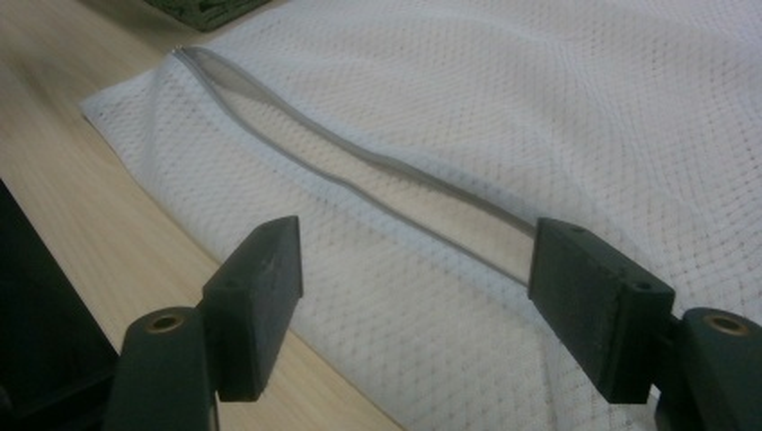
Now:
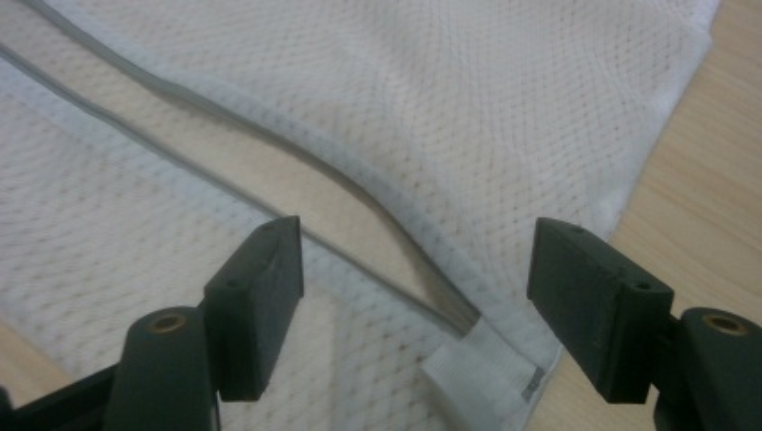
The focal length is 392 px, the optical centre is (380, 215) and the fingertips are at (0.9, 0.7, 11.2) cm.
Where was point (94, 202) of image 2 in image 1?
[339, 246]
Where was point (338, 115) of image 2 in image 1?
[527, 177]
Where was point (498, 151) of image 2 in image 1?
[669, 204]
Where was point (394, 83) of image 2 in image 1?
[559, 147]
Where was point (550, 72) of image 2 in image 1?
[708, 129]
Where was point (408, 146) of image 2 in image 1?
[591, 201]
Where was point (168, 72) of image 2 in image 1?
[378, 148]
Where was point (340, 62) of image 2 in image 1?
[510, 132]
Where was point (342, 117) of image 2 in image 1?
[530, 179]
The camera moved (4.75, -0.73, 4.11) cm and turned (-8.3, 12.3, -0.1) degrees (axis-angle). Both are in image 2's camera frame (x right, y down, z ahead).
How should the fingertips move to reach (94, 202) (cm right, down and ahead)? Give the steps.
Same point in image 1: (339, 246)
Lens distortion: small
Corrected for the turn = (339, 246) rotated by (8.3, -12.3, 0.1) degrees = (251, 189)
Parallax in x = 251 - 94 = 157 px
Pixels from centre = 251 - 380 = -129 px
Depth = (focal length * move right - pixels from centre * move ahead) / parallax = (392 * 4.75 - (-129) * 4.11) / 157 = (1862 - (-530.19)) / 157 = 2392.19 / 157 = 15.2 cm
Right of the camera = (x - centre x) * depth / focal length = (94 - 380) * 15.2 / 392 = -11.1 cm
Down from the camera = (y - centre y) * depth / focal length = (202 - 215) * 15.2 / 392 = -0.5 cm
Offset = (right, down, depth) - fingertips = (-11.1, -0.5, 15.2) - (0.9, 0.7, 11.2) = (-12.0, -1.2, 4.0) cm
Is that point where the fingertips would close? no
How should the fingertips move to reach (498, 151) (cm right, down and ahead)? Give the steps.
Same point in image 1: (669, 204)
Lens distortion: small
Corrected for the turn = (669, 204) rotated by (8.3, -12.3, 0.1) degrees = (558, 151)
Parallax in x = 558 - 498 = 60 px
Pixels from centre = 558 - 380 = 178 px
Depth = (focal length * move right - pixels from centre * move ahead) / parallax = (392 * 4.75 - 178 * 4.11) / 60 = (1862 - 731.58) / 60 = 1130.42 / 60 = 18.8 cm
Right of the camera = (x - centre x) * depth / focal length = (498 - 380) * 18.8 / 392 = 5.7 cm
Down from the camera = (y - centre y) * depth / focal length = (151 - 215) * 18.8 / 392 = -3.1 cm
Offset = (right, down, depth) - fingertips = (5.7, -3.1, 18.8) - (0.9, 0.7, 11.2) = (4.8, -3.8, 7.6) cm
Is that point where the fingertips would close? no
